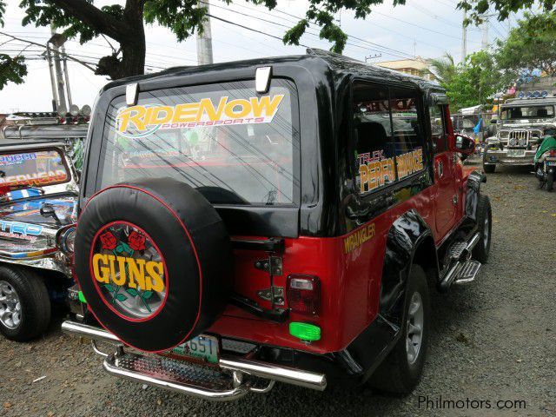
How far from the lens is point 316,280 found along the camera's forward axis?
81.8 inches

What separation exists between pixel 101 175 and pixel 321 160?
144 cm

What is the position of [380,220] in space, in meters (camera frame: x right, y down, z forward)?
(0.56, 0.06, 2.54)

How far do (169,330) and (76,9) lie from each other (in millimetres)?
6663

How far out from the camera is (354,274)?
2.23m

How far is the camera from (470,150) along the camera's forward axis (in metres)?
4.66

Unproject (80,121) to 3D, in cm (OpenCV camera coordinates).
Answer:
(-434, -192, 1023)

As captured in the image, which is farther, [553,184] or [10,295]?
[553,184]

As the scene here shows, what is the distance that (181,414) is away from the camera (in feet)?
9.50

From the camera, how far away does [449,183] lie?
423 centimetres

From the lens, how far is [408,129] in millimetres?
3307

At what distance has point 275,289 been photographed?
7.23 feet

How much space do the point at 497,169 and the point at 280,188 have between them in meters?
14.7

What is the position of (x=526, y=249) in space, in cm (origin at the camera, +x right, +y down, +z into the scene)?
(320, 53, 600)

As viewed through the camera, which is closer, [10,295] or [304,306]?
[304,306]

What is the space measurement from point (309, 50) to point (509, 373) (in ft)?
8.28

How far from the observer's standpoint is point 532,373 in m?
3.17

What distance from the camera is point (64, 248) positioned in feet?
11.6

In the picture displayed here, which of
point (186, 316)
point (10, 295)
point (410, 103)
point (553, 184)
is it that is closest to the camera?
point (186, 316)

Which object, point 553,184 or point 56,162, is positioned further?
point 553,184

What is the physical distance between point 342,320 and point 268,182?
2.45ft

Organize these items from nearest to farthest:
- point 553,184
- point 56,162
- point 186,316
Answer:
point 186,316
point 56,162
point 553,184

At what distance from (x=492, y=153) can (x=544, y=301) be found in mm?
10035
